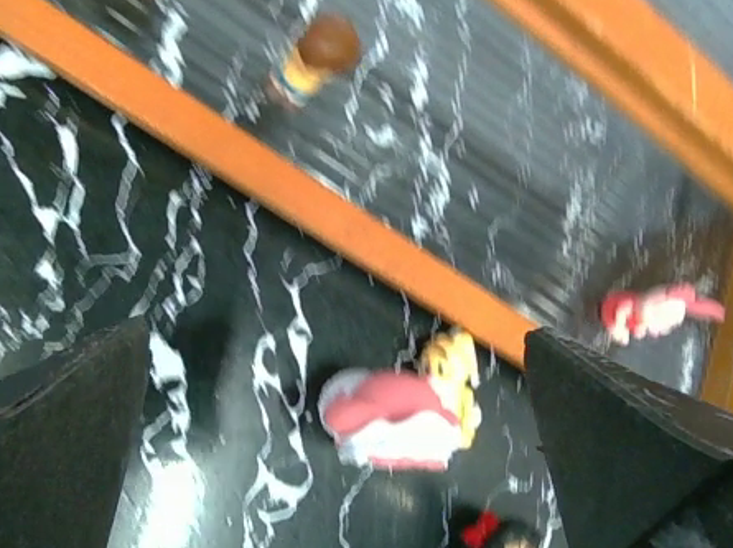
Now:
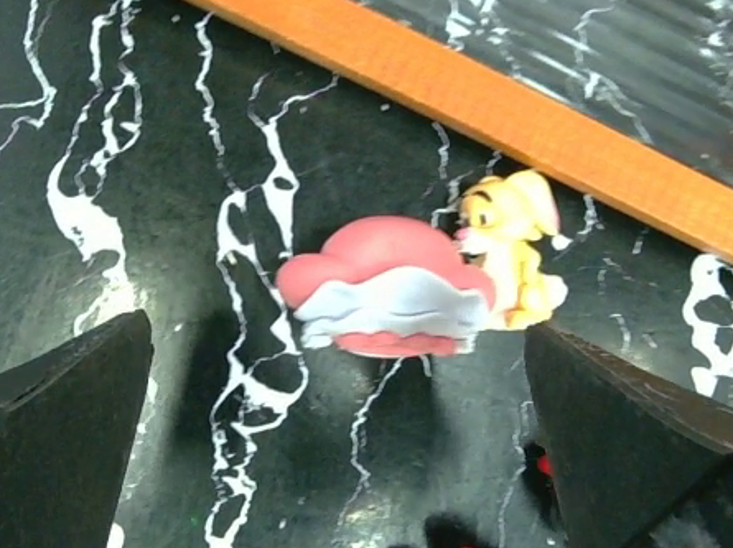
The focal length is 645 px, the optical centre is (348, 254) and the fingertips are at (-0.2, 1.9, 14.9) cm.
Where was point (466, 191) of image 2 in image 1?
[424, 345]
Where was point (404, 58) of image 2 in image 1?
[385, 246]
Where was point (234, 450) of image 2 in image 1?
[259, 534]
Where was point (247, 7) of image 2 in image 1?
[282, 200]
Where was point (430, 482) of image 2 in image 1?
out of view
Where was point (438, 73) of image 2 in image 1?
[406, 258]
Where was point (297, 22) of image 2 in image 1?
[316, 214]
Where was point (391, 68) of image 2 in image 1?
[376, 252]
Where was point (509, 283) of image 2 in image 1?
[456, 411]
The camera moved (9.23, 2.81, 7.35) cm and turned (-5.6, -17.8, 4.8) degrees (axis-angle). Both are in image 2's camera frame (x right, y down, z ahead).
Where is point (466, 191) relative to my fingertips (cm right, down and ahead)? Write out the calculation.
Match in image 1: (424, 345)
Lens distortion: small
With the camera's turn undone = (424, 345) rotated by (5.6, 17.8, -4.8) degrees = (646, 270)
Parallax in x = 646 - 466 = 180 px
Pixels from centre = 646 - 348 = 298 px
Depth = (focal length * move right - pixels from centre * move ahead) / parallax = (645 * 9.23 - 298 * 7.35) / 180 = (5953.35 - 2190.3) / 180 = 3763.05 / 180 = 20.9 cm
Right of the camera = (x - centre x) * depth / focal length = (466 - 348) * 20.9 / 645 = 3.8 cm
Down from the camera = (y - centre y) * depth / focal length = (191 - 254) * 20.9 / 645 = -2.0 cm
From the fingertips = (right, down, depth) - fingertips = (3.8, -2.0, 20.9) - (-0.2, 1.9, 14.9) = (4.0, -3.9, 6.0) cm
Would the fingertips close on that exact spot? no
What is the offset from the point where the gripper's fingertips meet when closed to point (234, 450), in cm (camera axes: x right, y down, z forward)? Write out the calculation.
Match in image 1: (259, 534)
Lens distortion: small
With the camera's turn undone = (259, 534) rotated by (5.6, 17.8, -4.8) degrees = (481, 462)
Parallax in x = 481 - 234 = 247 px
Pixels from centre = 481 - 348 = 133 px
Depth = (focal length * move right - pixels from centre * move ahead) / parallax = (645 * 9.23 - 133 * 7.35) / 247 = (5953.35 - 977.55) / 247 = 4975.8 / 247 = 20.1 cm
Right of the camera = (x - centre x) * depth / focal length = (234 - 348) * 20.1 / 645 = -3.6 cm
Down from the camera = (y - centre y) * depth / focal length = (450 - 254) * 20.1 / 645 = 6.1 cm
From the fingertips = (right, down, depth) - fingertips = (-3.6, 6.1, 20.1) - (-0.2, 1.9, 14.9) = (-3.4, 4.2, 5.2) cm
Would the fingertips close on that exact spot? no
